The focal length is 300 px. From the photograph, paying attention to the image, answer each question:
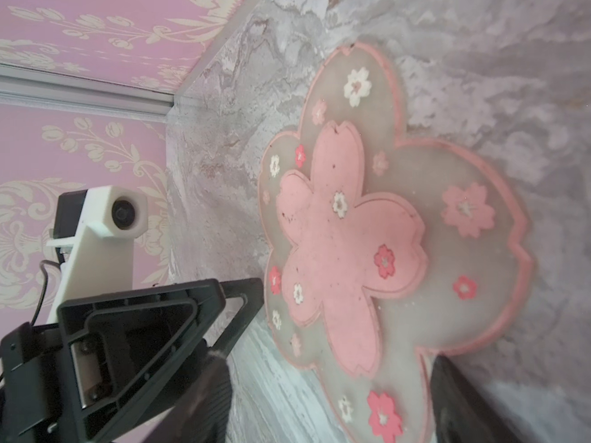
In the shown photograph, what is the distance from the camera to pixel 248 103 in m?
0.21

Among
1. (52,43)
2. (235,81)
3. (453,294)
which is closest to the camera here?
(453,294)

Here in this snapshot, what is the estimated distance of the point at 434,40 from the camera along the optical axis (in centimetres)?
8.9

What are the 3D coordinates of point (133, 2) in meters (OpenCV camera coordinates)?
(-0.140, -0.181, 0.272)

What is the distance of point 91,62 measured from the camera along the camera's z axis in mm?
405

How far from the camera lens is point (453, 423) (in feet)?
0.25

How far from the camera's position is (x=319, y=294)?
149mm

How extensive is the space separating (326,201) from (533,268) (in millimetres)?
85

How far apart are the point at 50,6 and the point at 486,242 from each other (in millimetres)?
392

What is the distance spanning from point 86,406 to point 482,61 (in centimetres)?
20.4

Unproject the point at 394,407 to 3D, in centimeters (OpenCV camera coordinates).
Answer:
(3.7, 6.4, 11.2)

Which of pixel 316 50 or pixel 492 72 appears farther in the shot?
pixel 316 50

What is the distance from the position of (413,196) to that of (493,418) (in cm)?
5.9

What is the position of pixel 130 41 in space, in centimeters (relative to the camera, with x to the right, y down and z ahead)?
(-17.9, -18.7, 34.5)

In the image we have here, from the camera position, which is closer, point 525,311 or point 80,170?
point 525,311

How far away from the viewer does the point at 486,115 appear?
3.01 inches

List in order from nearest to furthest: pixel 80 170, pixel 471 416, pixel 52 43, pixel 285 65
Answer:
pixel 471 416, pixel 285 65, pixel 52 43, pixel 80 170

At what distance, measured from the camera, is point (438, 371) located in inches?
3.39

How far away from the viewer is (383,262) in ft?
0.37

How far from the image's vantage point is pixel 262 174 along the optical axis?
199 millimetres

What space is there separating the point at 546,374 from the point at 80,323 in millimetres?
196

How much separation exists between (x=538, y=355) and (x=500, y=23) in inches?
3.18

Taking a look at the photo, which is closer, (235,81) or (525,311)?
(525,311)
